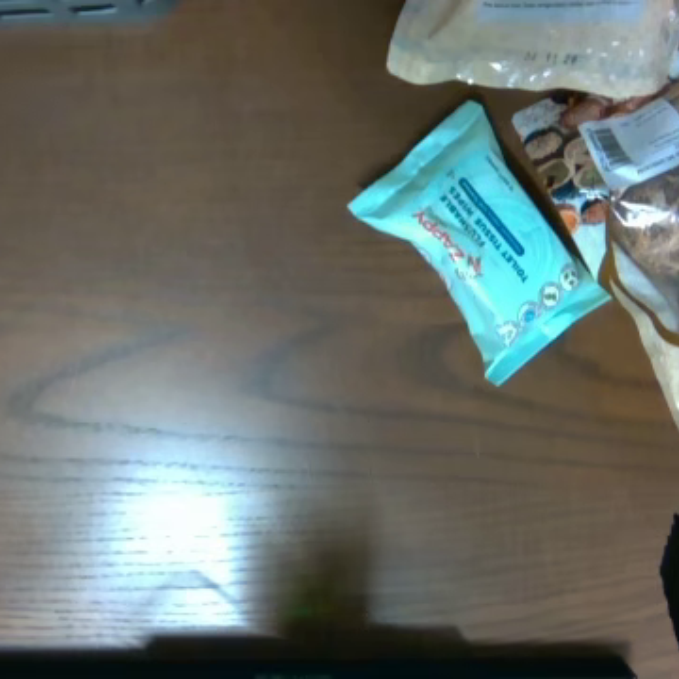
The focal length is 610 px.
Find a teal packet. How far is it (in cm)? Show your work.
Location: (447, 200)
Endpoints: (411, 154), (559, 335)
Size in pixels = sqrt((559 - 411)^2 + (335 - 154)^2) = 234 px
Actual size ≈ 12.3 cm
Distance from the camera = focal length * actual size / size in pixels = 610 * 12.3 / 234 = 32.1 cm
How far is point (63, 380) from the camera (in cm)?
35.4
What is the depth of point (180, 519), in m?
0.365
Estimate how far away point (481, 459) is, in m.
0.359
